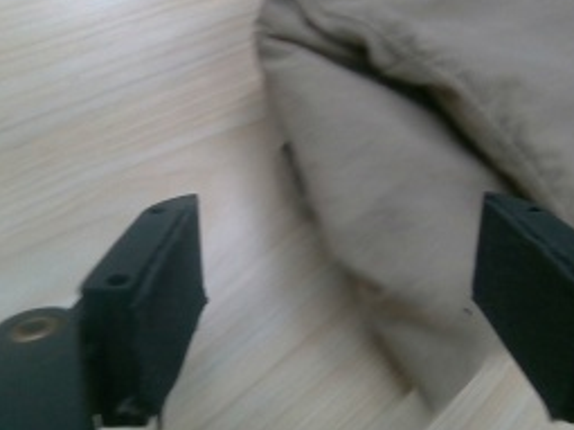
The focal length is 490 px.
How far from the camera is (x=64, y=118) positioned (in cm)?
16.1

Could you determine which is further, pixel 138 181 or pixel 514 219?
pixel 138 181

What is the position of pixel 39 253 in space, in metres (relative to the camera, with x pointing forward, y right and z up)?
(0.141, -0.071, -0.011)

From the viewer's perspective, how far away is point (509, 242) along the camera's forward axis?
8.6cm

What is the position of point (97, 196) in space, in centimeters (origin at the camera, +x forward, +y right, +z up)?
(15.2, -5.8, 0.6)

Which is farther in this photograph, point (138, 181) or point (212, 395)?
point (138, 181)

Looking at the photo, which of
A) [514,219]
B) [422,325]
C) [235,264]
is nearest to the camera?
[514,219]

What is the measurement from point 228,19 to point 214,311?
0.120m

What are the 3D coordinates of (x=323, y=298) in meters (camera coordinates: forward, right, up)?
(0.152, 0.011, -0.026)

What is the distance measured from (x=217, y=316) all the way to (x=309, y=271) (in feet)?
0.105

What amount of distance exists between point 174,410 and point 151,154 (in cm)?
8.0

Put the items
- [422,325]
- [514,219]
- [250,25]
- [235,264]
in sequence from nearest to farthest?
1. [514,219]
2. [422,325]
3. [235,264]
4. [250,25]

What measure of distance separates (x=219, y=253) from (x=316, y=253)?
0.031m

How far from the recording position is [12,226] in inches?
5.60

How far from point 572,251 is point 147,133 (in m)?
0.132

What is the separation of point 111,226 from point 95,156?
0.084ft

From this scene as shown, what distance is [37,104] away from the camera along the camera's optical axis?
161 millimetres

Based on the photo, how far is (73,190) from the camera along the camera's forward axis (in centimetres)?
15.1

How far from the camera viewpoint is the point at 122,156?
0.159 metres

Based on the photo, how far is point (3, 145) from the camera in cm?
15.3

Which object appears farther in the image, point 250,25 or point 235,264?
point 250,25

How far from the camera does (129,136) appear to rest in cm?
16.3

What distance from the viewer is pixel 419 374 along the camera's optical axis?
0.130 metres
